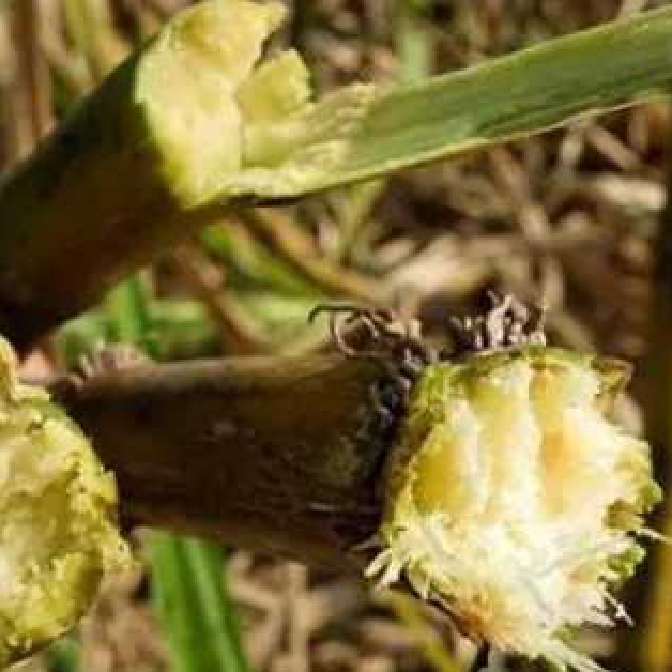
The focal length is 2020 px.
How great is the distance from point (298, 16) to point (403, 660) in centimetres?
44

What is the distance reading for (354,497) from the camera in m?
0.34

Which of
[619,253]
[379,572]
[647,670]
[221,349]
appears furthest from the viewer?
[619,253]

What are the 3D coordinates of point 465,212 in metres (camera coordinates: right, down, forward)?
(0.09, -0.09, 1.45)

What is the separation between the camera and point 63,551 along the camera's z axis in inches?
13.5

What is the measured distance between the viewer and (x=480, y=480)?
325 millimetres

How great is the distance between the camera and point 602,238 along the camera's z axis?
1.27 metres

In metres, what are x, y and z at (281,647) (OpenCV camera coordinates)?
(-0.03, 0.19, 1.25)

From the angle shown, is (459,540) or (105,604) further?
(105,604)

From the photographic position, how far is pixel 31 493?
0.35 meters

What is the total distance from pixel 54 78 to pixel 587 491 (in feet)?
2.51

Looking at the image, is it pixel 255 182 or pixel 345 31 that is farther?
pixel 345 31

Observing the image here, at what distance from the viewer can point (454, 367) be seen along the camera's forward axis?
33 cm

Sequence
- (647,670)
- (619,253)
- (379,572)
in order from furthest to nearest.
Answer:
1. (619,253)
2. (647,670)
3. (379,572)

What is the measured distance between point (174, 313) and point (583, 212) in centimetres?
43

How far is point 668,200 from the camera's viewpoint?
653 mm

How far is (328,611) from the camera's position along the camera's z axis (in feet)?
4.19

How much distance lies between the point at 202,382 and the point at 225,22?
0.22ft

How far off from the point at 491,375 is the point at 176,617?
0.35 metres

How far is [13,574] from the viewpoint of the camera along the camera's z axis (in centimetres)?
34

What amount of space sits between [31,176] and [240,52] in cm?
5

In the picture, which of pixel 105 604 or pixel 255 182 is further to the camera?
pixel 105 604

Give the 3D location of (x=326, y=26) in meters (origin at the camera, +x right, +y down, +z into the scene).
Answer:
(-0.01, -0.23, 1.48)
